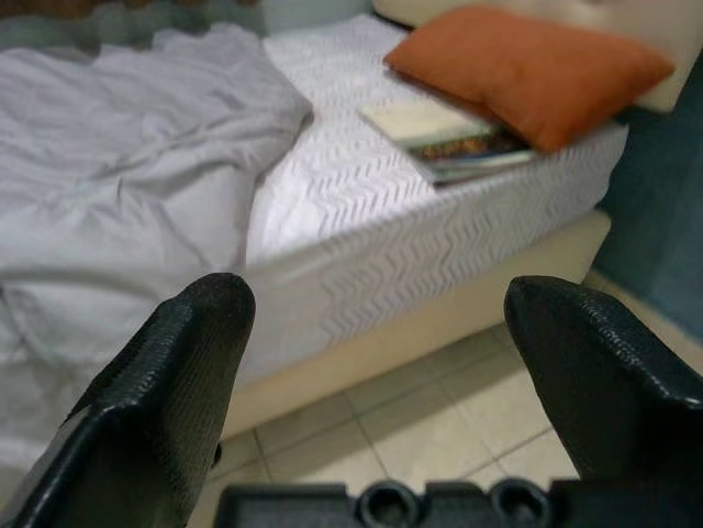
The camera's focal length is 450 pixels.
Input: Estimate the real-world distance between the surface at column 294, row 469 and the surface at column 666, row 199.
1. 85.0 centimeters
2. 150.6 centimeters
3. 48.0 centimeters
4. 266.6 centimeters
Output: 1. 85.0 centimeters
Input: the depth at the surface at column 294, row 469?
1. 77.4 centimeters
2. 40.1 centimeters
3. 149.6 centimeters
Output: 1. 77.4 centimeters
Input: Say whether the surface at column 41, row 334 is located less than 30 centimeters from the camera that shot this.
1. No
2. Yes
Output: 1. No
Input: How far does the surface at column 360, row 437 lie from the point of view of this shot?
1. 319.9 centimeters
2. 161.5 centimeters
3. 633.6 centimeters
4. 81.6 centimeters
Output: 4. 81.6 centimeters
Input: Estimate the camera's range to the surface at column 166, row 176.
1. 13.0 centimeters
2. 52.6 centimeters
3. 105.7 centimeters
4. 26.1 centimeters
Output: 2. 52.6 centimeters
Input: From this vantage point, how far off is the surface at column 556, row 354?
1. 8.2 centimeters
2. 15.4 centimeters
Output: 1. 8.2 centimeters
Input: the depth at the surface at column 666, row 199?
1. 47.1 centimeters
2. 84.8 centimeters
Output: 2. 84.8 centimeters
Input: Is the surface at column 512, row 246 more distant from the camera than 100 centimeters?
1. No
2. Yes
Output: 1. No
